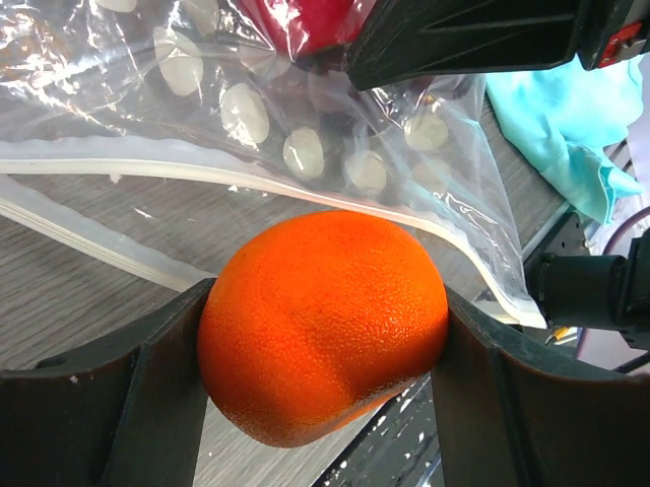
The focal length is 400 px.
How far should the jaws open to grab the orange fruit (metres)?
Around 0.071 meters, I'd say.
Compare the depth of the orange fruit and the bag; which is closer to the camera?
The orange fruit is closer.
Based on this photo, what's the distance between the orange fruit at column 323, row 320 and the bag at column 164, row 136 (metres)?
Best guess: 0.132 meters.
